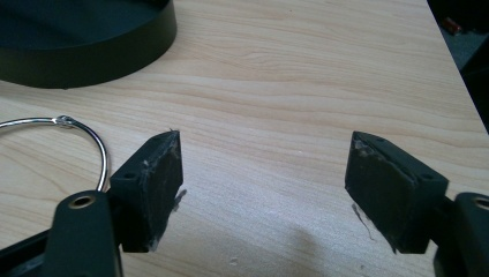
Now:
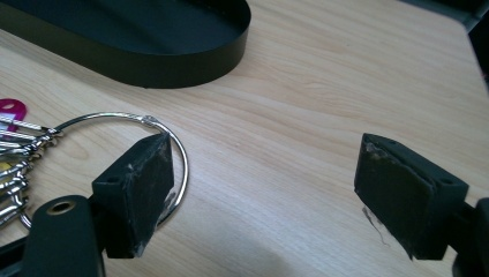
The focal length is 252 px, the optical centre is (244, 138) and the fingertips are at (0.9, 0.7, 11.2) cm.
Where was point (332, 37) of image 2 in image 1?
[273, 5]
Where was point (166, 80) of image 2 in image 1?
[88, 75]
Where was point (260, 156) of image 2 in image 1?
[190, 137]
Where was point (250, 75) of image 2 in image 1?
[183, 57]
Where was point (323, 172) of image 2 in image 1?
[263, 141]
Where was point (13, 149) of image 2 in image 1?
out of view
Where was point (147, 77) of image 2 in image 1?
[65, 76]
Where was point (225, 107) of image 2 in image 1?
[154, 94]
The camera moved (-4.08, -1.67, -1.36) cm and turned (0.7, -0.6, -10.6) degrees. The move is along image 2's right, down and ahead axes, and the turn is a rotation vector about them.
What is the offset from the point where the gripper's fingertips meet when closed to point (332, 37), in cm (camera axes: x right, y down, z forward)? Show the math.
Same point in image 1: (273, 5)
Lens distortion: small
With the camera's turn undone = (273, 5) rotated by (-0.7, 0.6, 10.6) degrees = (299, 16)
Parallax in x = 299 − 332 = -33 px
Pixels from centre = 299 − 244 = 55 px
Depth = (focal length × move right − pixels from centre × move ahead) / parallax = (252 × (-4.08) − 55 × (-1.36)) / (-33) = (-1028.16 − (-74.8)) / (-33) = -953.36 / (-33) = 28.9 cm
Right of the camera ≈ 10.3 cm
Down from the camera ≈ -11.7 cm
From the fingertips = (right, down, depth) − fingertips = (10.3, -11.7, 28.9) − (0.9, 0.7, 11.2) = (9.4, -12.4, 17.7) cm
Is that point where the fingertips would close? no
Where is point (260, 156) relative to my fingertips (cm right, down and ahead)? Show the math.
Same point in image 1: (190, 137)
Lens distortion: small
With the camera's turn undone = (190, 137) rotated by (-0.7, 0.6, 10.6) degrees = (194, 130)
Parallax in x = 194 − 260 = -66 px
Pixels from centre = 194 − 244 = -50 px
Depth = (focal length × move right − pixels from centre × move ahead) / parallax = (252 × (-4.08) − (-50) × (-1.36)) / (-66) = (-1028.16 − 68) / (-66) = -1096.16 / (-66) = 16.6 cm
Right of the camera = (x − centre x) × depth / focal length = (260 − 244) × 16.6 / 252 = 1.1 cm
Down from the camera = (y − centre y) × depth / focal length = (156 − 138) × 16.6 / 252 = 1.2 cm
From the fingertips = (right, down, depth) − fingertips = (1.1, 1.2, 16.6) − (0.9, 0.7, 11.2) = (0.2, 0.5, 5.4) cm
Is that point where the fingertips would close? no
